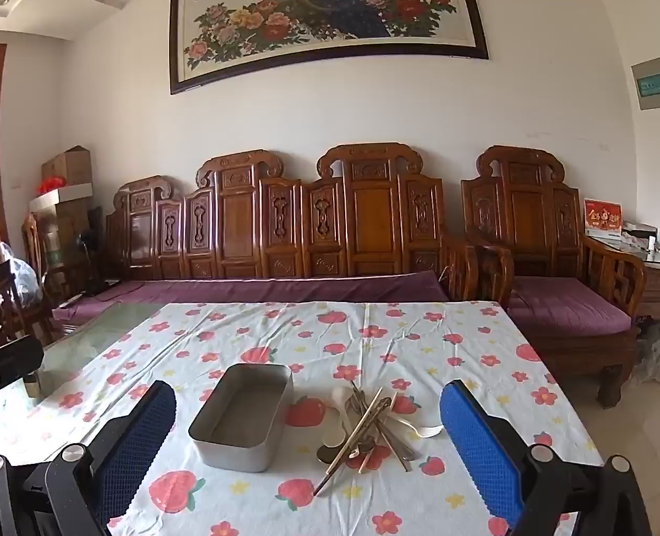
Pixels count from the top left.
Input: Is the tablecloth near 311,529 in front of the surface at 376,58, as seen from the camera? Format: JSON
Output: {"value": true}
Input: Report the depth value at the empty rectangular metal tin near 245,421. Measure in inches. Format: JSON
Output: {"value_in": 18.9}
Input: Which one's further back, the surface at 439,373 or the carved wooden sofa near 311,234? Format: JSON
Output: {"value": "carved wooden sofa near 311,234"}
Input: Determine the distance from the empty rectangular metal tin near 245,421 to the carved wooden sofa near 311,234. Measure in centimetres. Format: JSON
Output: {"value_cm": 120.4}
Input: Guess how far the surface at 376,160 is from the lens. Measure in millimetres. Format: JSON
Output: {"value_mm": 1527}
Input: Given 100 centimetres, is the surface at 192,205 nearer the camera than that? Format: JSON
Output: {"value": false}
